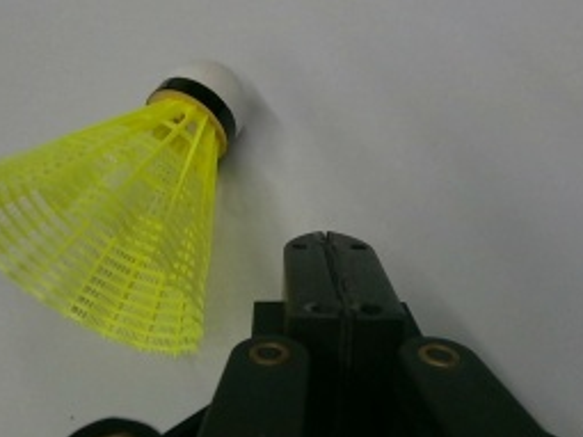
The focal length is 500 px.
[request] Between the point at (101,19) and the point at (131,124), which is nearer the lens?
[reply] point at (131,124)
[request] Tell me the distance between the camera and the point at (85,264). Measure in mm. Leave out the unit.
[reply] 145
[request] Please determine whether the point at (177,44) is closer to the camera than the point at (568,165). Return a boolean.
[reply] false
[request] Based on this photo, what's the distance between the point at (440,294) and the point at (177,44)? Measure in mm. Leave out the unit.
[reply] 124
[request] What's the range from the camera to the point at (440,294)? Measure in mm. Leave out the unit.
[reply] 130
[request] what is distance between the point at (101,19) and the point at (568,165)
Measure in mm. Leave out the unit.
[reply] 169
